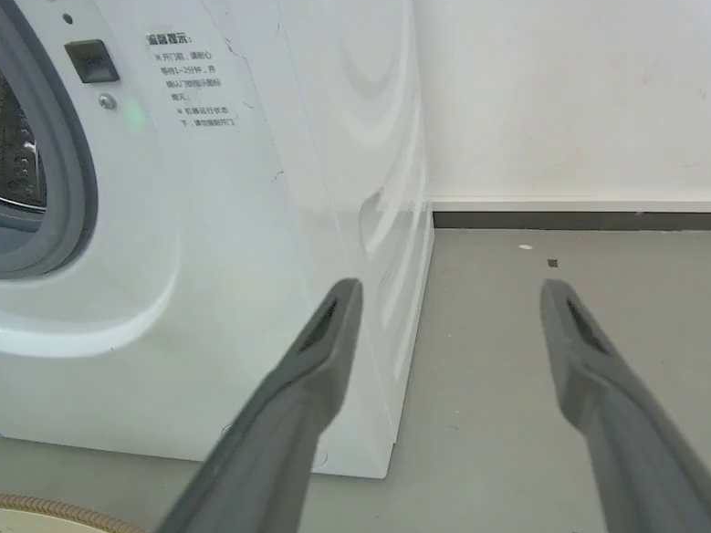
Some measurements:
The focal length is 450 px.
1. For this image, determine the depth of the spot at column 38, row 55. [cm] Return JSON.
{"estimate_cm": 28.1}
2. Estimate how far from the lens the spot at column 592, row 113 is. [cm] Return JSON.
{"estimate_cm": 66.5}
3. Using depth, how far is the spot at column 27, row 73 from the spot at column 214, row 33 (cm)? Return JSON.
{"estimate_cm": 13.6}
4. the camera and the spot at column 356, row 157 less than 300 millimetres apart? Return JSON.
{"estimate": false}
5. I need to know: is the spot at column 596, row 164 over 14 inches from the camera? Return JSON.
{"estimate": true}
